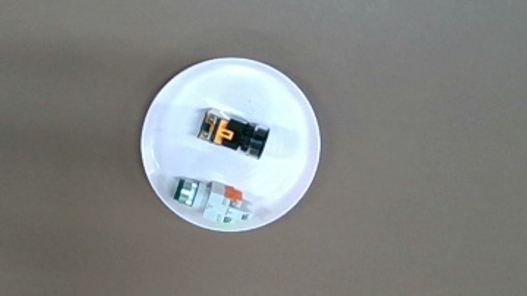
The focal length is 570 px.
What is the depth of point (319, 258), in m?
0.626
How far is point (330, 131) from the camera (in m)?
0.599
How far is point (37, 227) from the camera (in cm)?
62.6
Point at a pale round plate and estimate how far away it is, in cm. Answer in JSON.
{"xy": [243, 88], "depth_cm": 58.9}
